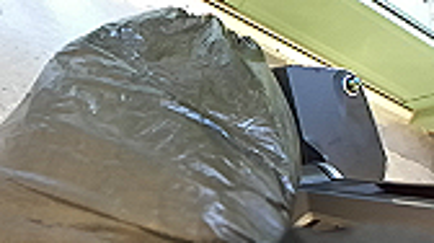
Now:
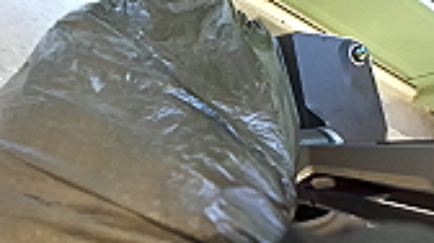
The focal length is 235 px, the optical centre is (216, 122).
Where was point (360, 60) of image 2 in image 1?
[354, 91]
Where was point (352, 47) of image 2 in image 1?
[346, 79]
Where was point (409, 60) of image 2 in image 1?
[403, 84]
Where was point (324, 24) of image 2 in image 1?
[318, 53]
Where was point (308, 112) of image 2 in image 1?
[306, 145]
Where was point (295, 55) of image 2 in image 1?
[290, 87]
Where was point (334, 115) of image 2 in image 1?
[332, 147]
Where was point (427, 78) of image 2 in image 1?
[421, 101]
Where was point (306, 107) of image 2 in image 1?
[304, 140]
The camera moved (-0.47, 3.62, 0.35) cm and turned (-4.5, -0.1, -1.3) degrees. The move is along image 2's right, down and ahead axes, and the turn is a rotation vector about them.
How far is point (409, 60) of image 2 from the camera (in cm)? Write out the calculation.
In image 1: (403, 84)
Lens distortion: small
Without the rotation = (403, 84) rotated by (4.5, 0.1, 1.3) degrees = (408, 69)
Parallax in y = 69 - 60 = 9 px, too small to triangulate
Depth by eye: about 93.3 cm
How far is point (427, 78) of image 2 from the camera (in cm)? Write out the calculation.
In image 1: (421, 101)
Lens distortion: small
Without the rotation = (421, 101) rotated by (4.5, 0.1, 1.3) degrees = (424, 87)
Parallax in y = 87 - 78 = 9 px, too small to triangulate
Depth by eye: about 97.8 cm
